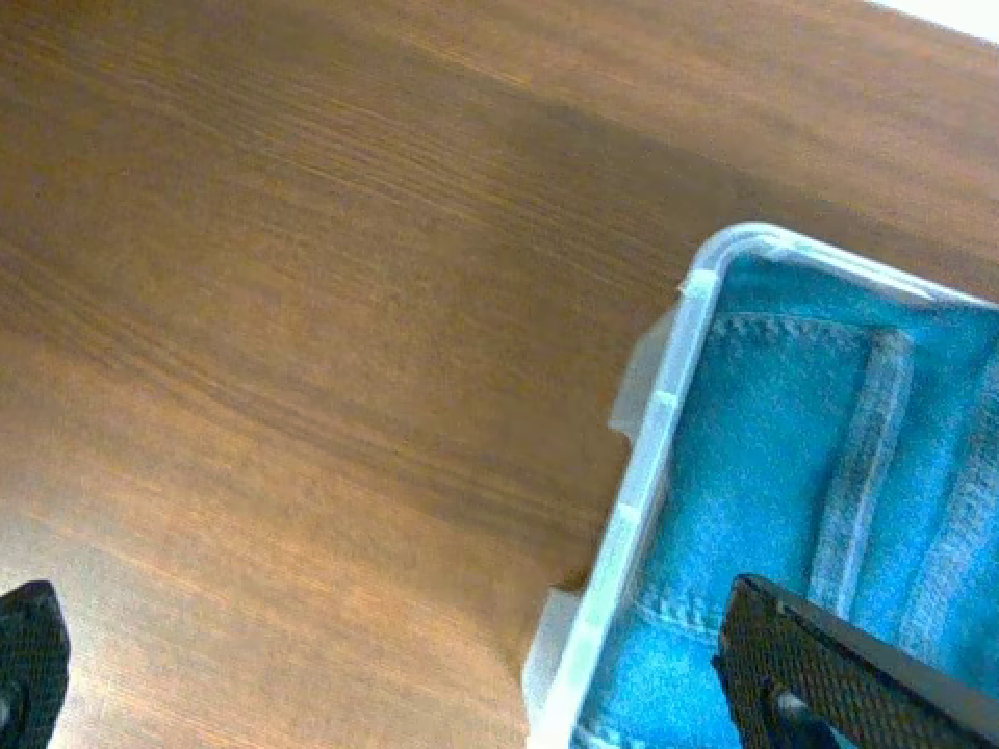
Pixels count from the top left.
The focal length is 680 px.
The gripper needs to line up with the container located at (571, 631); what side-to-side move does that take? right: 0.071 m
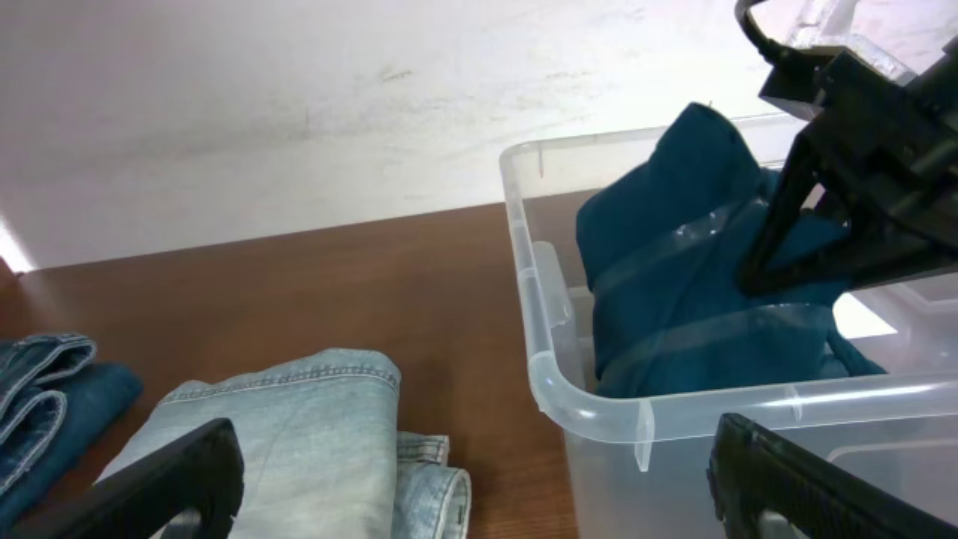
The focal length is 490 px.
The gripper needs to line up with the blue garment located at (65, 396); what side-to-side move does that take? left: 0.260 m
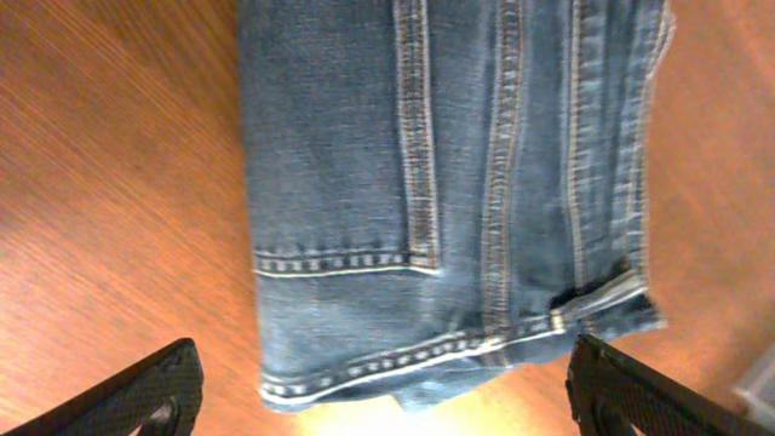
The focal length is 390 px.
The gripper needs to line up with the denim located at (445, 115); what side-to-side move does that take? right: 0.028 m
